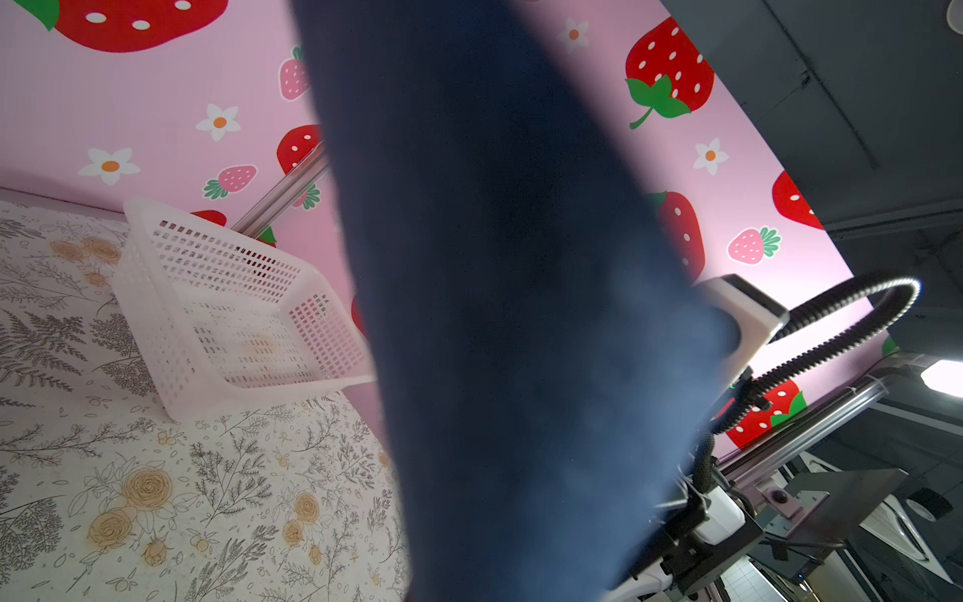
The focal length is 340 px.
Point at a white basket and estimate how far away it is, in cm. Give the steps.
Position in the image: (249, 337)
Endpoints: (129, 325), (317, 271)
Apparent size = sqrt((317 - 129)^2 + (325 - 271)^2) = 196 px
True size ≈ 31.5 cm
Distance from the camera = focal length * true size / apparent size = 340 * 31.5 / 196 = 54.6 cm
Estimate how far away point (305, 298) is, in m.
0.678
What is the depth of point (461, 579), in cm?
6.8
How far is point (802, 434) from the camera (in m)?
0.658
